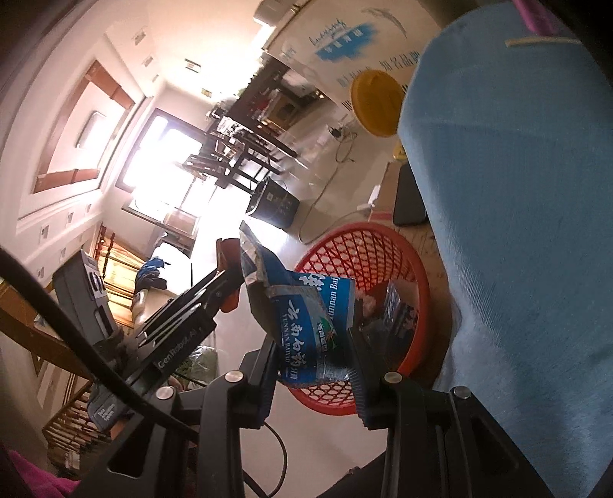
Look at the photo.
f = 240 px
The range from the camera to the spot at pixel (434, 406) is 6.0 centimetres.
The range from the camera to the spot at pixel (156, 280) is 288.9 centimetres.
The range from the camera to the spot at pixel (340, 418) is 83.0 centimetres.
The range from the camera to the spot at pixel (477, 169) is 13.1 centimetres.
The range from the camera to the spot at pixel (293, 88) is 235.1 centimetres.
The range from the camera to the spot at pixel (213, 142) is 375.7 centimetres.
